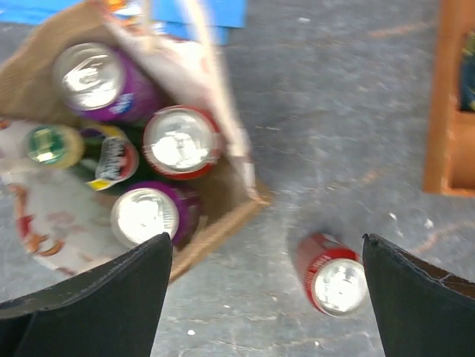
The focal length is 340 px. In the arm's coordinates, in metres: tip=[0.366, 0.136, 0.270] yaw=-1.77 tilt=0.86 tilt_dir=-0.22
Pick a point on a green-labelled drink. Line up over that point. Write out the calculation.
Green-labelled drink: pixel (57, 147)
Spot straight below the gripper: (260, 216)
Gap right in the image ≈ -0.130 m
Gap up in the image ≈ 0.052 m
Image right, in the arm's axes = (cos(yaw), sin(yaw)) = (cos(-1.77), sin(-1.77)) = (-0.198, -0.980)
Image up, in the arm's axes = (-sin(yaw), cos(yaw)) = (0.980, -0.198)
Move = gap right × image right + gap up × image up = -0.130 × (-0.198, -0.980) + 0.052 × (0.980, -0.198) = (0.077, 0.117) m
New position = tip + move = (0.366, 0.136) + (0.077, 0.117) = (0.443, 0.253) m
Distance to move = √(0.077² + 0.117²) = 0.140 m
Lined up before moving (within 0.02 m)? 0.140 ≥ 0.02, so no
